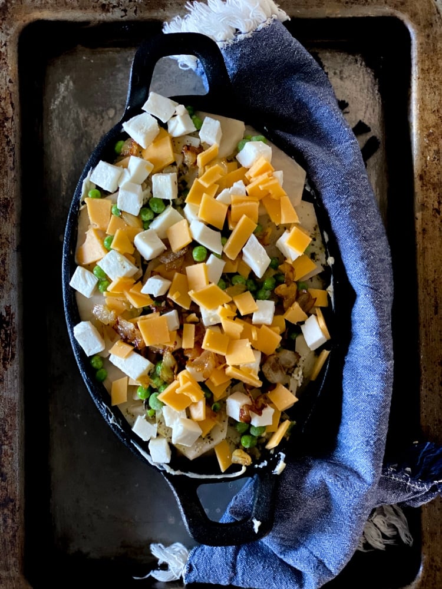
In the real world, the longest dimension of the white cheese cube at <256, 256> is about 2.5 centimeters.
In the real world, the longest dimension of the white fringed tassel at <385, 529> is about 3.7 centimeters.
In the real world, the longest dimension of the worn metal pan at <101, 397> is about 30.6 centimeters.
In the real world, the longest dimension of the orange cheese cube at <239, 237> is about 3.4 centimeters.
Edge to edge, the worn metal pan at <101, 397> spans 16.7 centimeters.
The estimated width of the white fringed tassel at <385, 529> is 2.6 centimeters.
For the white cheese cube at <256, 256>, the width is 1.4 centimeters.
